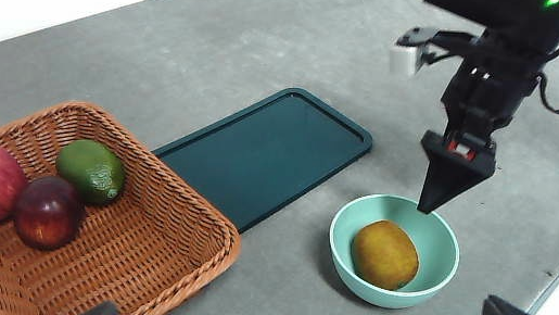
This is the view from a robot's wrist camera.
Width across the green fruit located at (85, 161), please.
To grasp the green fruit located at (85, 161), the gripper must open about 5.0 cm.
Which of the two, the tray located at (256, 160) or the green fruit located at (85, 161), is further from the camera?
Of the tray located at (256, 160) and the green fruit located at (85, 161), the one with the larger depth is the tray.
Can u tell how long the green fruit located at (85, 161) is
Judging from the image, the green fruit located at (85, 161) is about 7.3 cm long.
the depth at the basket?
The basket sits 48.8 cm from the camera.
